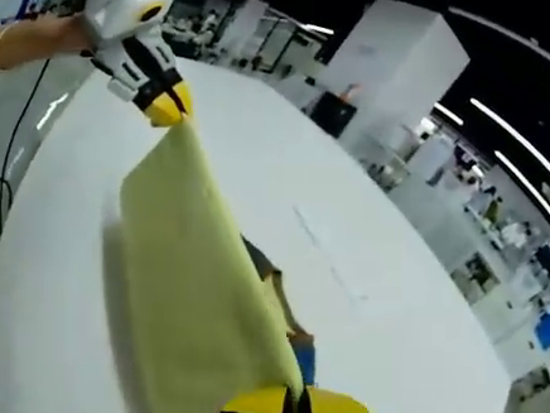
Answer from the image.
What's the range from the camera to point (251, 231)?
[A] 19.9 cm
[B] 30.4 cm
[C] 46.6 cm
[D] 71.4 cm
C
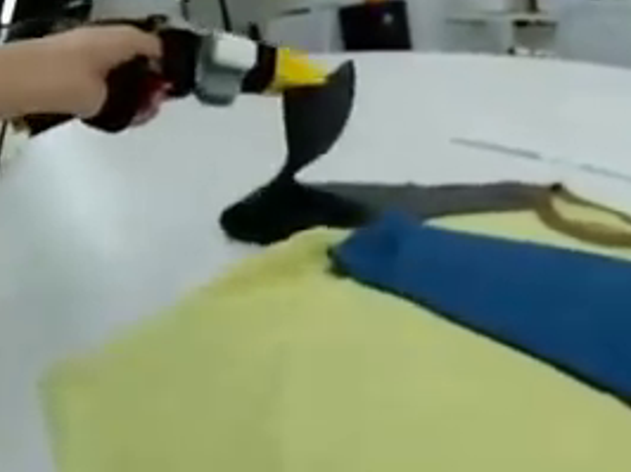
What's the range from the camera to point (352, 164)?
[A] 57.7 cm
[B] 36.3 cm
A
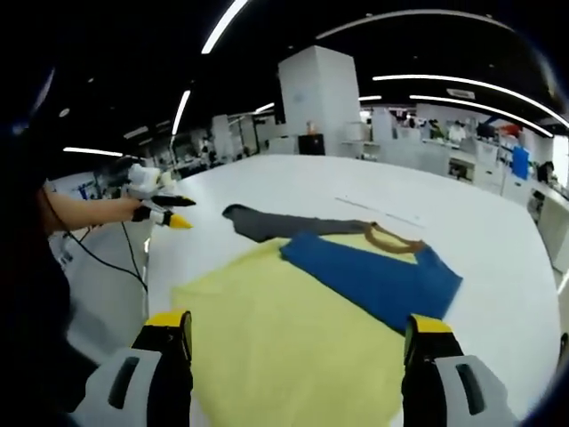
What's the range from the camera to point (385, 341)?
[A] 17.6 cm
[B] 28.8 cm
A
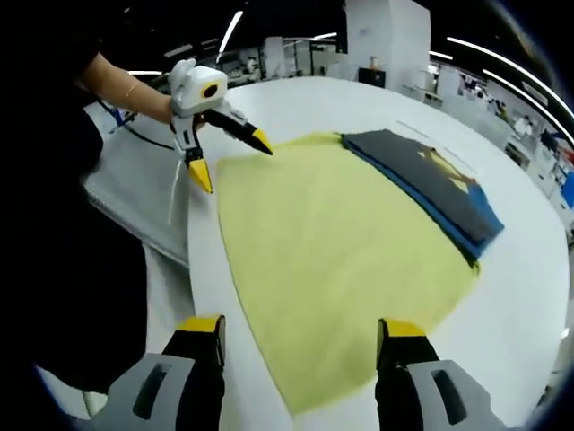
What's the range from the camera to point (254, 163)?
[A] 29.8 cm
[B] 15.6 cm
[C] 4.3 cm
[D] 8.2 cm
A
